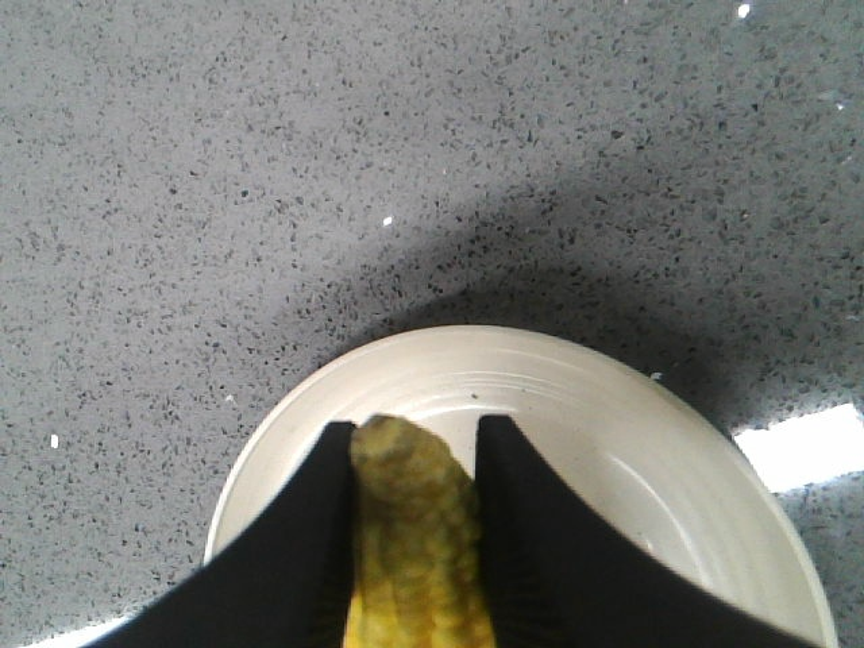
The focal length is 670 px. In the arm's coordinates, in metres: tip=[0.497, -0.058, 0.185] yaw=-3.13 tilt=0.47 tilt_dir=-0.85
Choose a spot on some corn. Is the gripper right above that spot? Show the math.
Corn: pixel (419, 594)
Going straight down, the gripper lands at: (419, 463)
Error right in the picture: about 0.007 m
Error up in the picture: about -0.013 m
Picture right, in the arm's axes = (cos(yaw), sin(yaw)) = (cos(-3.13), sin(-3.13)) = (-1.000, -0.012)
Picture up, in the arm's axes = (-sin(yaw), cos(yaw)) = (0.012, -1.000)
Move = error right * picture right + error up * picture up = 0.007 * (-1.000, -0.012) + (-0.013) * (0.012, -1.000) = (-0.007, 0.013) m
Goal = tip + move = (0.497, -0.058) + (-0.007, 0.013) = (0.490, -0.045) m
Distance to move = sqrt((-0.007)^2 + 0.013^2) = 0.015 m
Lined up (within 0.02 m)? 0.015 < 0.02, so yes
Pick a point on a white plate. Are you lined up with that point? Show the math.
White plate: pixel (631, 448)
Going straight down, the gripper lands at: (419, 463)
Error right in the picture: about 0.037 m
Error up in the picture: about -0.018 m, ignoring height (the point only appears above the landing spot because of the viewpoint)
Picture right, in the arm's axes = (cos(yaw), sin(yaw)) = (cos(-3.13), sin(-3.13)) = (-1.000, -0.012)
Picture up, in the arm's axes = (-sin(yaw), cos(yaw)) = (0.012, -1.000)
Move = error right * picture right + error up * picture up = 0.037 * (-1.000, -0.012) + (-0.018) * (0.012, -1.000) = (-0.037, 0.018) m
Goal = tip + move = (0.497, -0.058) + (-0.037, 0.018) = (0.460, -0.040) m
Distance to move = sqrt((-0.037)^2 + 0.018^2) = 0.041 m
Lined up (within 0.02 m)? 0.041 >= 0.02, so no
